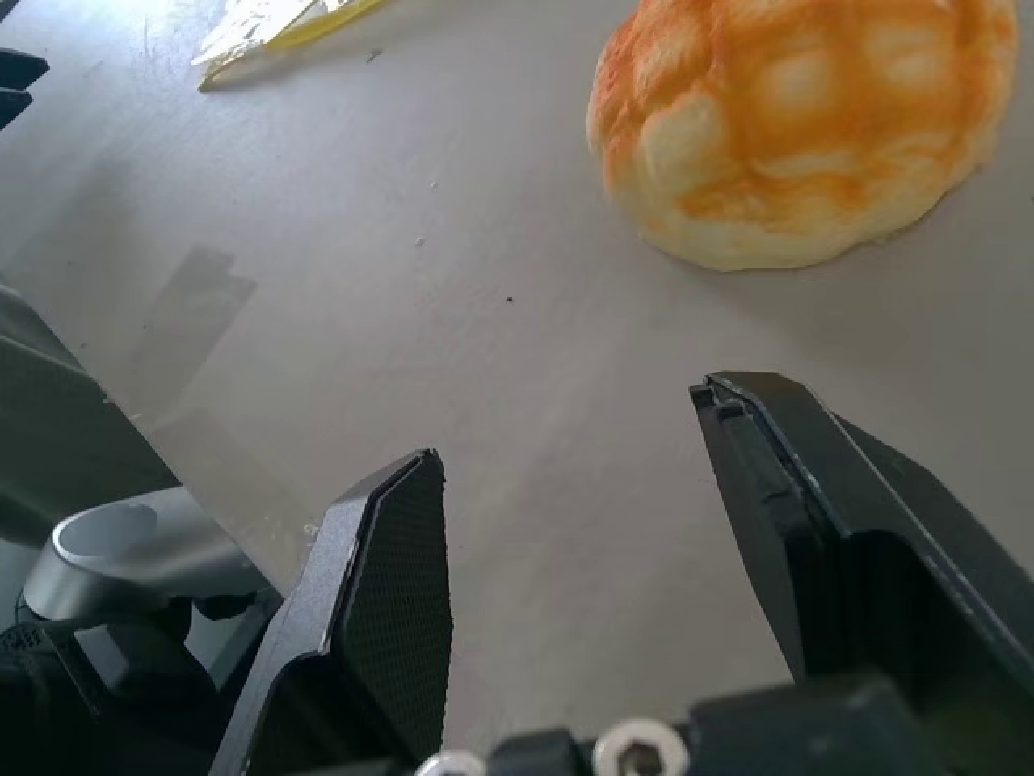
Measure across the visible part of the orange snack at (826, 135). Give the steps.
Real span: about 8.3 cm
Edge pixels: (587, 135), (997, 135)
Span in pixels = 997 - 587 = 410 px
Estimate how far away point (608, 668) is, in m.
0.128
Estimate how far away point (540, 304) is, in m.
0.175
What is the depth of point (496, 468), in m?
0.161
